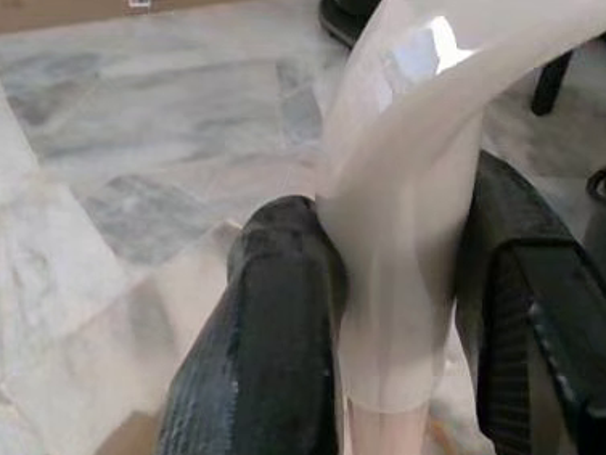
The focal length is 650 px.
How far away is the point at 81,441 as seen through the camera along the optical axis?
0.853m

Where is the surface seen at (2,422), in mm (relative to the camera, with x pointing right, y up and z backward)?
(-397, -258, -870)

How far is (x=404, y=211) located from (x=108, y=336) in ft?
3.112

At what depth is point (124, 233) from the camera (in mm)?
1106

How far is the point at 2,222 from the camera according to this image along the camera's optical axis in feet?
3.669

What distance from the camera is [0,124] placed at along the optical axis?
4.274ft

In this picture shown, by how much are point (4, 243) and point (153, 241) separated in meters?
0.242

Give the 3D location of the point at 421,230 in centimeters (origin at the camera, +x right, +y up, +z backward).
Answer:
(1.5, 0.0, -8.0)

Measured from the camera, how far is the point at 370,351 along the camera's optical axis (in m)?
0.103

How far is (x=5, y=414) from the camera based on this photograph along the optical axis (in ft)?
2.883

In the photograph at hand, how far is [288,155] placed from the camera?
1.258m

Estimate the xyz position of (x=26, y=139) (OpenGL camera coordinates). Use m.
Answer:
(-0.531, 0.170, -1.273)

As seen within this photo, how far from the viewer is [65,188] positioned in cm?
118.1

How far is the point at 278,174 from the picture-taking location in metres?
1.217
